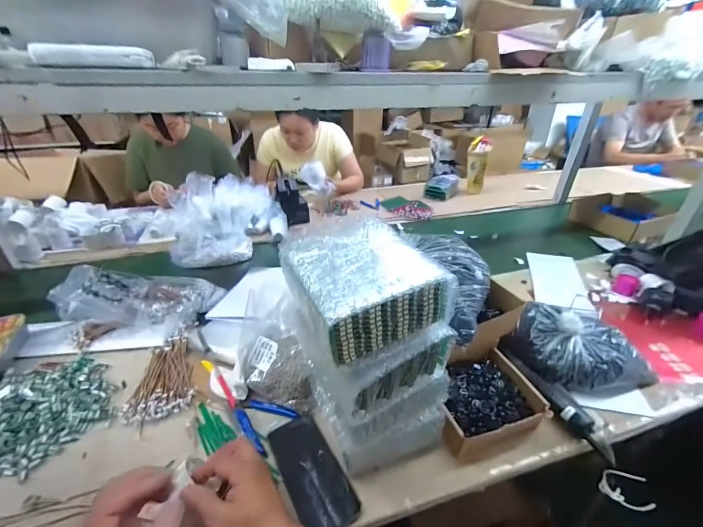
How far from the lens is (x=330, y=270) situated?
0.342 meters

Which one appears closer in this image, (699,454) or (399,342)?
(399,342)

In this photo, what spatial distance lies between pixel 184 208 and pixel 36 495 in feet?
2.654

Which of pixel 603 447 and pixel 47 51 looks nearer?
pixel 47 51

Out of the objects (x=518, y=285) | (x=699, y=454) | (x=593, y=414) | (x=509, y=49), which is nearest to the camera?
(x=593, y=414)

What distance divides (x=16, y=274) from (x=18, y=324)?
0.330 metres

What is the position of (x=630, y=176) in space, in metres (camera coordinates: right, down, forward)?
(1.451, -0.454, 1.679)

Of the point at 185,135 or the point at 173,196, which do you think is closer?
the point at 173,196

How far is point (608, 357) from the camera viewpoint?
560 millimetres

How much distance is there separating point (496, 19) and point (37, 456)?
1.103 meters

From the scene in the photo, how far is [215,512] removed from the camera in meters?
0.346

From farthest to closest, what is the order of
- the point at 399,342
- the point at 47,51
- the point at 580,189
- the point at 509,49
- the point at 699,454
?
the point at 580,189 > the point at 699,454 > the point at 509,49 > the point at 47,51 > the point at 399,342

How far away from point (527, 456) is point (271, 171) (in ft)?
3.901

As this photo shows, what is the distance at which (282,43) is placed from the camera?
500mm

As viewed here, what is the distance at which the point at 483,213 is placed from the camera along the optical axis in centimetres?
131.0

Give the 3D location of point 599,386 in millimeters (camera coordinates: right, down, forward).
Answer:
(430, 214, 558)

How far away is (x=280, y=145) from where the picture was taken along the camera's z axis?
58.29 inches

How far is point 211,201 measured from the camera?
3.404 ft

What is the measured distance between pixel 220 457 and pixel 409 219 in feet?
3.232

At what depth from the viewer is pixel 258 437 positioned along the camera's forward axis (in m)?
0.498

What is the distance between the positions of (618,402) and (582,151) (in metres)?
1.069

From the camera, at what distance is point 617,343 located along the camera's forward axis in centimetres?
58.1

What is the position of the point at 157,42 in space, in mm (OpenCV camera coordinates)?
(-319, -363, 530)
